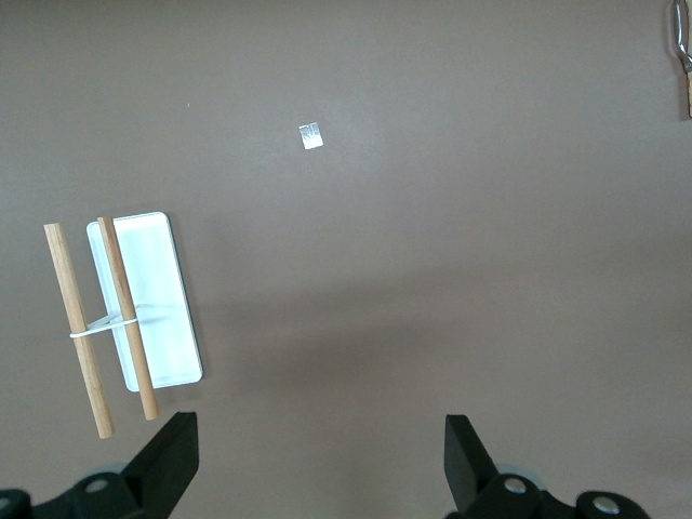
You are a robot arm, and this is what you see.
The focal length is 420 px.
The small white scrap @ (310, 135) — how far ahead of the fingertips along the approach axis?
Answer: 40 centimeters
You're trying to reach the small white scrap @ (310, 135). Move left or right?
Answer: Left
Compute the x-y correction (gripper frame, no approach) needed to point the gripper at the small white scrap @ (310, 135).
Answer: 4 centimeters left, 20 centimeters up
